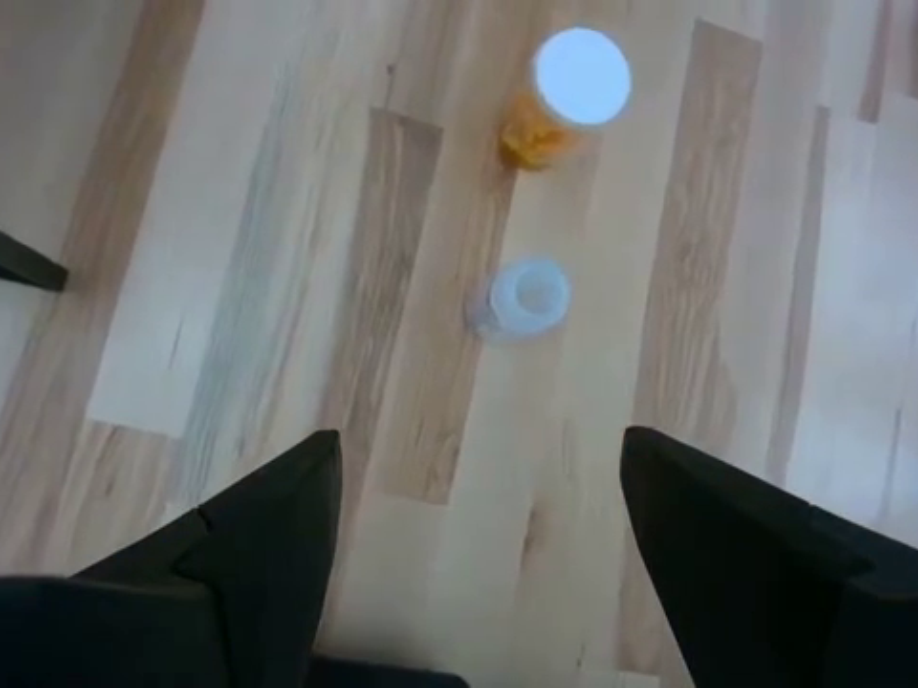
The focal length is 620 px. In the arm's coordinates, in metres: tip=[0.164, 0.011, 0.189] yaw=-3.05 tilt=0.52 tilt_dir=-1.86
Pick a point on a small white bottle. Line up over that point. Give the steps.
Small white bottle: at (519, 308)
Where the gripper would land: (362, 440)
Error right in the picture ~ 0.059 m
Error up in the picture ~ 0.057 m
Picture right, in the arm's axes = (cos(yaw), sin(yaw)) = (cos(-3.05), sin(-3.05)) = (-0.996, -0.091)
Picture up, in the arm's axes = (-sin(yaw), cos(yaw)) = (0.091, -0.996)
Move = error right * picture right + error up * picture up = 0.059 * (-0.996, -0.091) + 0.057 * (0.091, -0.996) = (-0.054, -0.062) m
New position = tip + move = (0.164, 0.011) + (-0.054, -0.062) = (0.110, -0.051) m
Length of the move = sqrt((-0.054)**2 + (-0.062)**2) = 0.082 m
Lined up already (within 0.02 m)? 0.082 >= 0.02, so no
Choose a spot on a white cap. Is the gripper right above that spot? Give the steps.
White cap: at (582, 73)
Where the gripper would land: (362, 440)
Error right in the picture ~ 0.087 m
Error up in the picture ~ 0.162 m
Picture right, in the arm's axes = (cos(yaw), sin(yaw)) = (cos(-3.05), sin(-3.05)) = (-0.996, -0.091)
Picture up, in the arm's axes = (-sin(yaw), cos(yaw)) = (0.091, -0.996)
Move = error right * picture right + error up * picture up = 0.087 * (-0.996, -0.091) + 0.162 * (0.091, -0.996) = (-0.072, -0.169) m
New position = tip + move = (0.164, 0.011) + (-0.072, -0.169) = (0.092, -0.158) m
Length of the move = sqrt((-0.072)**2 + (-0.169)**2) = 0.184 m
Lined up (within 0.02 m)? 0.184 >= 0.02, so no
